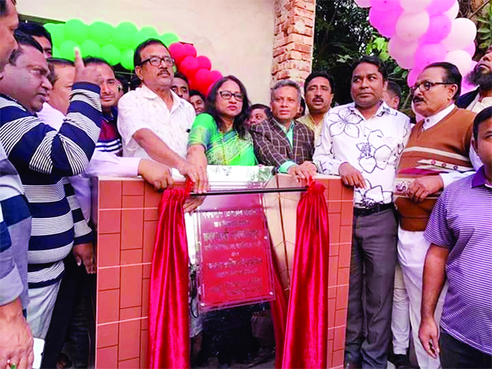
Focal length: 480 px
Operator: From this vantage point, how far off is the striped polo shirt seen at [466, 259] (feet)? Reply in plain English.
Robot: About 6.0 feet.
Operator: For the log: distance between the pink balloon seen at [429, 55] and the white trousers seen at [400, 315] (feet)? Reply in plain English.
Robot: Somewhere around 5.0 feet.
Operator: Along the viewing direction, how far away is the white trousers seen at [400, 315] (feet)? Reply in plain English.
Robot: Its depth is about 7.5 feet.
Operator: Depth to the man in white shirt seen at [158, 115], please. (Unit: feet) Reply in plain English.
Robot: 7.0 feet or so.
